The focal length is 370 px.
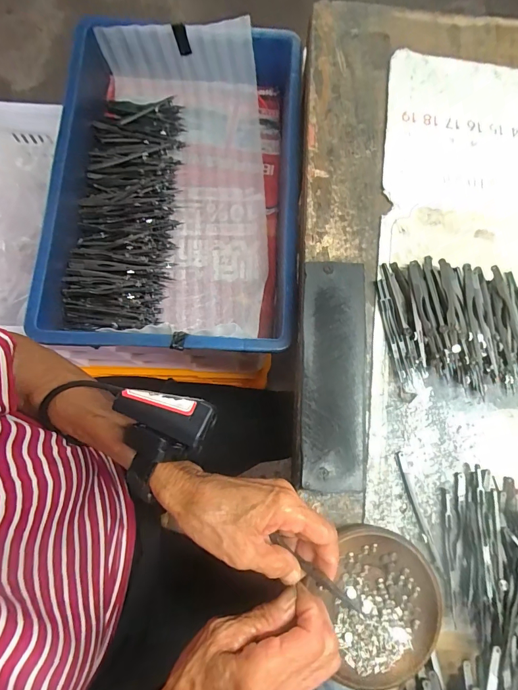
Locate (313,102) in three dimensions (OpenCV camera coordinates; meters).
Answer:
(0.060, -0.267, 0.409)

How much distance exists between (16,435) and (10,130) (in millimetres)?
507

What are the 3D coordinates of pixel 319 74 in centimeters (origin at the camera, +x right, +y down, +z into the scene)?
(6.7, -29.9, 41.3)

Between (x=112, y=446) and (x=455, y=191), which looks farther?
(x=455, y=191)

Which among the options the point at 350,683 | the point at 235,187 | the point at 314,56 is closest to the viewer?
the point at 350,683

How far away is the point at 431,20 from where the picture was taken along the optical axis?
438 mm

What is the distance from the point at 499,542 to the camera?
11.99 inches

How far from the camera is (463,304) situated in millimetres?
349

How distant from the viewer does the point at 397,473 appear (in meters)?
0.33

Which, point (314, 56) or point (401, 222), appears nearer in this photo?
point (401, 222)

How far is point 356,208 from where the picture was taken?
38.8 cm

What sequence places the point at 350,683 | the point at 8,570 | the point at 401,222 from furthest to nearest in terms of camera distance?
the point at 401,222
the point at 350,683
the point at 8,570

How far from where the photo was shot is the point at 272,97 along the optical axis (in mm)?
527

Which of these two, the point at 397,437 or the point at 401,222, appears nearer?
the point at 397,437

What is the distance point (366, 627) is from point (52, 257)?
1.587 ft

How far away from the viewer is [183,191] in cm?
49.4

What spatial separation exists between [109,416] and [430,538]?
0.29m

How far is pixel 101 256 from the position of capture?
43.8 cm

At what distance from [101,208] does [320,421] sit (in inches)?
14.41

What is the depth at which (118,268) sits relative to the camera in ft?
1.43

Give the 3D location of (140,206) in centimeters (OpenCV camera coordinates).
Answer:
(-14.5, -16.9, 45.6)

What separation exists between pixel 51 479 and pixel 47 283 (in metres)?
0.24

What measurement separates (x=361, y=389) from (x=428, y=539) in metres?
0.14
